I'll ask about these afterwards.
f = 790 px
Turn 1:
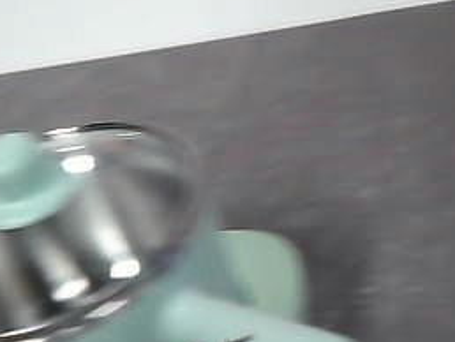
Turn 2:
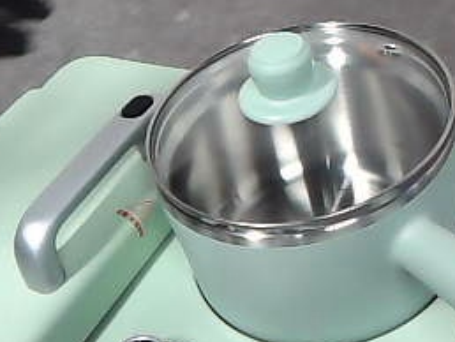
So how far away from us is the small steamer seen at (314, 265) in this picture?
14 inches
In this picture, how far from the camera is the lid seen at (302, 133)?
15 inches
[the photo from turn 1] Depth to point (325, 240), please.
20 inches
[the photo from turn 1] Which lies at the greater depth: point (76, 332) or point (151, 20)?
point (151, 20)
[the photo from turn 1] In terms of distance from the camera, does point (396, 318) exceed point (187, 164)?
yes
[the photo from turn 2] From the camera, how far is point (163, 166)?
16 inches
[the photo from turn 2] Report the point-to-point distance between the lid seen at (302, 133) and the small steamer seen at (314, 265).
3 inches
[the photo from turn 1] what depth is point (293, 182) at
23 inches
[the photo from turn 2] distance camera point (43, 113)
22 inches
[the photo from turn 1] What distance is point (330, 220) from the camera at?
21 inches
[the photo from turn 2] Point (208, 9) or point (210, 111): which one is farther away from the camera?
point (208, 9)
